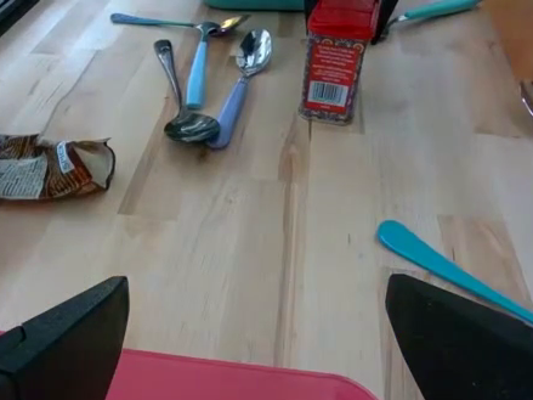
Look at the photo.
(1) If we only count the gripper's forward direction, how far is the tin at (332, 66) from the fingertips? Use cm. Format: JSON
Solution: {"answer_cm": 22.5}
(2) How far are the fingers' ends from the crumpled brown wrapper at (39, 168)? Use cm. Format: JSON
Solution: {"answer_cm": 24.7}
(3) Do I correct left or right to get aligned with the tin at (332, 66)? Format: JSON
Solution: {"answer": "right"}
